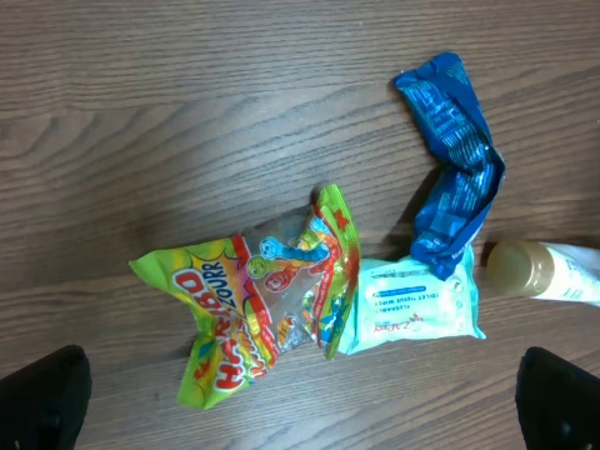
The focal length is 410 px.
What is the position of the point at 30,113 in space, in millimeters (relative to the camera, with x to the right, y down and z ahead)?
(-194, -81, 289)

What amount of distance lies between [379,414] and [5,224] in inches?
13.75

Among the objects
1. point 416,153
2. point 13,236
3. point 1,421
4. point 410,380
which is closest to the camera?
point 1,421

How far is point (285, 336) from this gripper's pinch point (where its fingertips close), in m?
0.219

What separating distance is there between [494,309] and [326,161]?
8.50 inches

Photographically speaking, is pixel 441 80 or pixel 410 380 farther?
pixel 410 380

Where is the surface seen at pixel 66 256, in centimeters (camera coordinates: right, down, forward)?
(-17.7, 2.4, 30.6)

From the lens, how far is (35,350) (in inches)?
12.19

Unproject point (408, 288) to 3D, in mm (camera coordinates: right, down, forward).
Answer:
(88, 52, 331)

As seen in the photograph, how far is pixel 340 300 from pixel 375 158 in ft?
0.402

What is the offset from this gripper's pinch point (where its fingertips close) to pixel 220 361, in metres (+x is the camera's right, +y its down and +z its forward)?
(-0.057, 0.066, 0.200)

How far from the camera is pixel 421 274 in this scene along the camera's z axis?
336 millimetres

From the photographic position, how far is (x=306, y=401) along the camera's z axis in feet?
1.178

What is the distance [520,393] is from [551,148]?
1.183 feet

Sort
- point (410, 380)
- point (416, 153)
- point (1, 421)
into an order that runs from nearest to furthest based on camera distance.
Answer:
point (1, 421)
point (416, 153)
point (410, 380)

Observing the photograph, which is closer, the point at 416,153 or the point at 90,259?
the point at 90,259

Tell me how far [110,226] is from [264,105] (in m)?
0.151

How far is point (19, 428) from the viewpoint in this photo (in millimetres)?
74

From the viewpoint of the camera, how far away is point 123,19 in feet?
0.963

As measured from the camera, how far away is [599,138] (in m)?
0.384

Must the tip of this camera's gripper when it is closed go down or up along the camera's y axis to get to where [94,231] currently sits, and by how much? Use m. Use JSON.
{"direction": "up", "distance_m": 0.029}

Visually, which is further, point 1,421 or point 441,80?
point 441,80

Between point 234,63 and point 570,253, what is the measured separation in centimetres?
33.1

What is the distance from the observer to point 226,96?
0.314 m

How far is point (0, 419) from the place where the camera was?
0.226ft

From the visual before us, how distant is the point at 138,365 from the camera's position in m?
0.326

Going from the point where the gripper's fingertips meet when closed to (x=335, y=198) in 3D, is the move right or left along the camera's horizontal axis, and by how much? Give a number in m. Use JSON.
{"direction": "right", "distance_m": 0.029}
